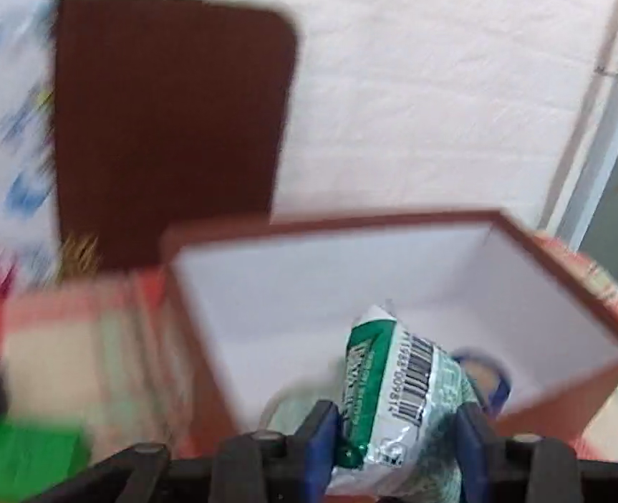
Quick check: how far is the brown box at (x=566, y=395) from the flat green box at (x=29, y=463), in metres?
0.298 m

How far from the dark brown rounded headboard panel at (x=165, y=130) is point (x=174, y=254), in metres?
0.151 m

Estimate how far from the lens the dark brown rounded headboard panel at (x=165, y=130) is. I need it in metres.
0.400 m

depth from camera for point (x=174, y=254)
I need it in metres.
0.288 m

